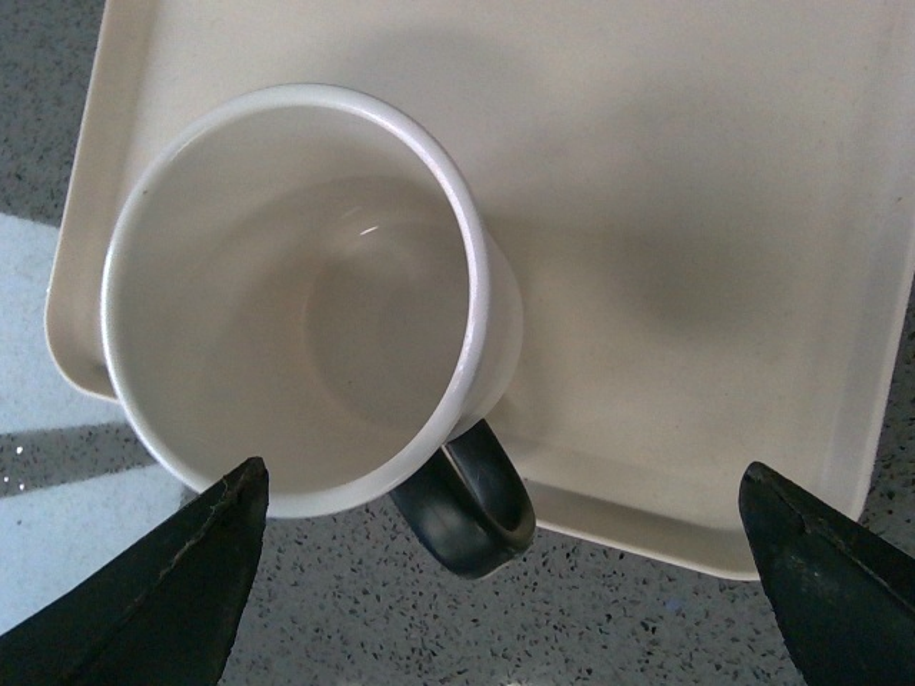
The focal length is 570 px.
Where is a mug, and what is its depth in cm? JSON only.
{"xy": [312, 300], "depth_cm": 21.5}
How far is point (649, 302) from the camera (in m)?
0.187
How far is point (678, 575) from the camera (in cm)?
18.0
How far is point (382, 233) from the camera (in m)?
0.212
